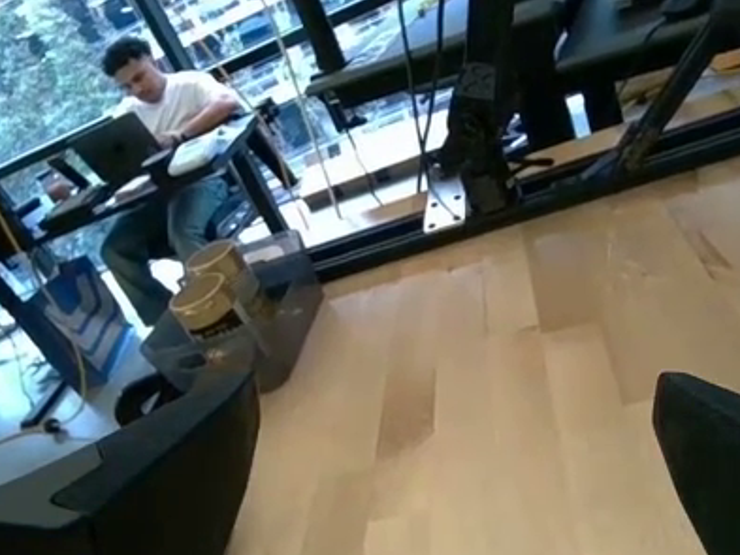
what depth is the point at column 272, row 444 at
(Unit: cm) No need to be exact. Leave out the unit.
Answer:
54
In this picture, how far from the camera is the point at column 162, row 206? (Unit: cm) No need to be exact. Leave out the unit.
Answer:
264
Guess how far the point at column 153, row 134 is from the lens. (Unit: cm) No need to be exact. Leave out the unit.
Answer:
244
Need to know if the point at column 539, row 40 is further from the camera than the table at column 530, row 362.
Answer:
Yes
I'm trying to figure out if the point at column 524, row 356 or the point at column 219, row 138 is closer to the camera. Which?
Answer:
point at column 524, row 356
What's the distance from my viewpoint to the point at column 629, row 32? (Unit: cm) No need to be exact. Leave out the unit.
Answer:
86
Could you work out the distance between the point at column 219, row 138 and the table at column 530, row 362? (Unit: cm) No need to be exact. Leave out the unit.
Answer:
192
